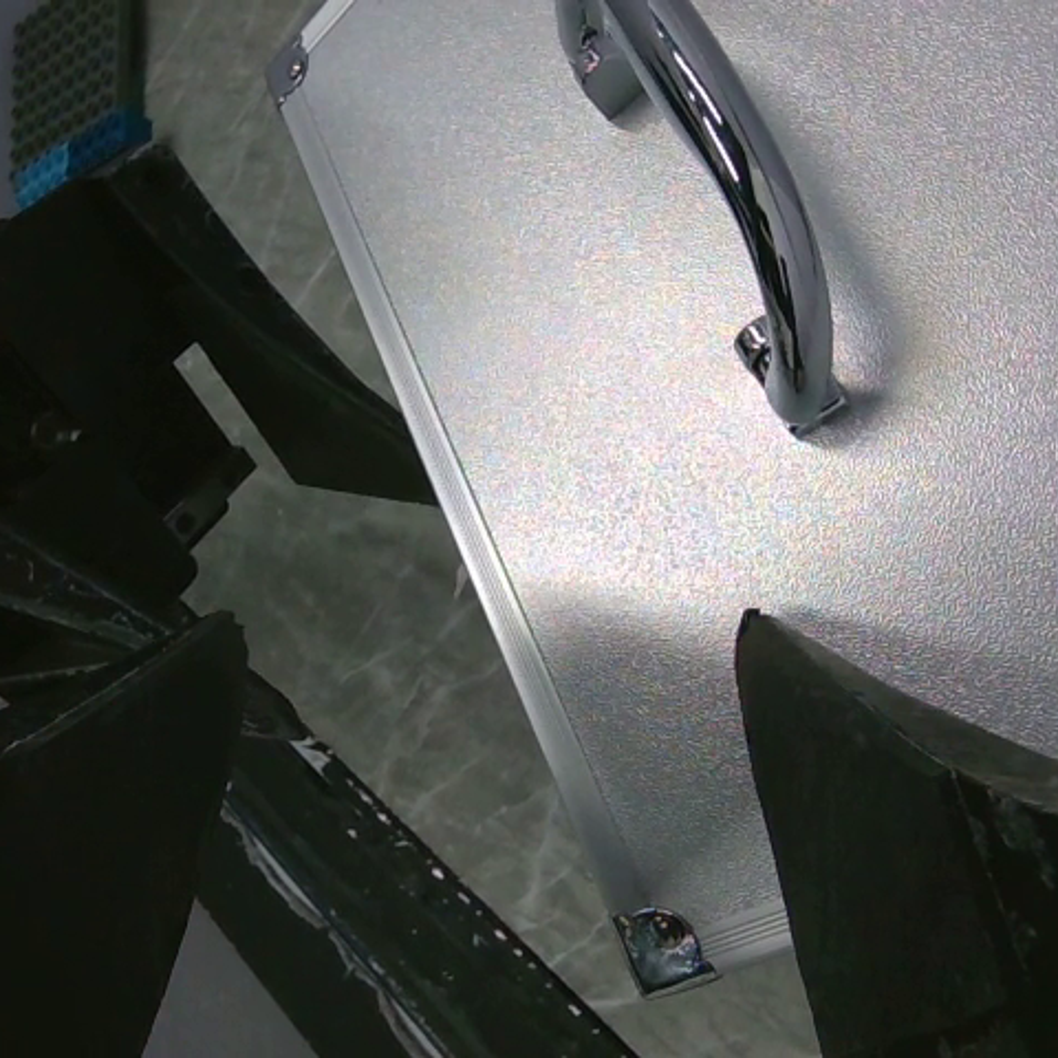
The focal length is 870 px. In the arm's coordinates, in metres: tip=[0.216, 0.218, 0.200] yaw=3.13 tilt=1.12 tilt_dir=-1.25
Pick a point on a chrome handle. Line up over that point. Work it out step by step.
Chrome handle: pixel (660, 45)
Spot straight below the gripper: (579, 635)
Offset right in the picture ≈ 0.040 m
Offset up in the picture ≈ 0.086 m
Picture right, in the arm's axes = (cos(yaw), sin(yaw)) = (cos(3.13), sin(3.13)) = (-1.000, 0.012)
Picture up, in the arm's axes = (-sin(yaw), cos(yaw)) = (-0.012, -1.000)
Move = offset right · picture right + offset up · picture up = 0.040 · (-1.000, 0.012) + 0.086 · (-0.012, -1.000) = (-0.041, -0.086) m
New position = tip + move = (0.216, 0.218) + (-0.041, -0.086) = (0.175, 0.132) m
Length of the move = √((-0.041)² + (-0.086)²) = 0.095 m
Lined up before the move (within 0.02 m)? 0.095 ≥ 0.02, so no
